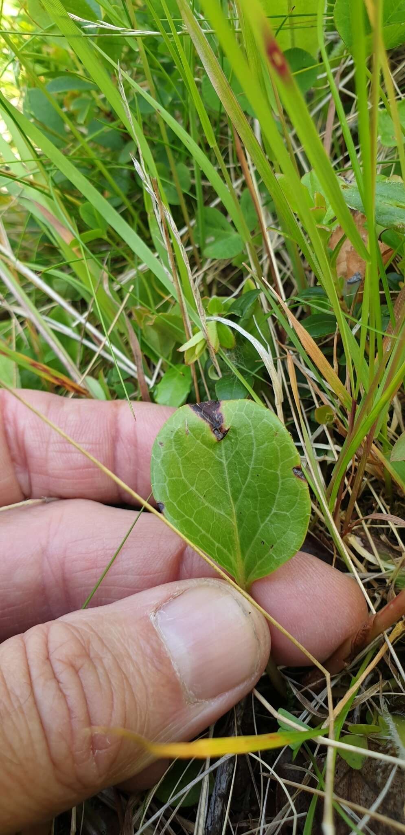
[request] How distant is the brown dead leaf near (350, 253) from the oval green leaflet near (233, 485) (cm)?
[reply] ~5.1 centimeters
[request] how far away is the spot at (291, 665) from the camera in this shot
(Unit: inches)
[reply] ~4.7 inches
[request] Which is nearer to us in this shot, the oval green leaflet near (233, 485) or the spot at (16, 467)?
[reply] the oval green leaflet near (233, 485)
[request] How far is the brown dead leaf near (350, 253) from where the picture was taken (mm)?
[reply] ~121 millimeters
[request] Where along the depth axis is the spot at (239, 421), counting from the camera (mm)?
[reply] ~102 millimeters
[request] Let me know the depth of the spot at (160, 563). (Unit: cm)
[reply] ~13.6 centimeters
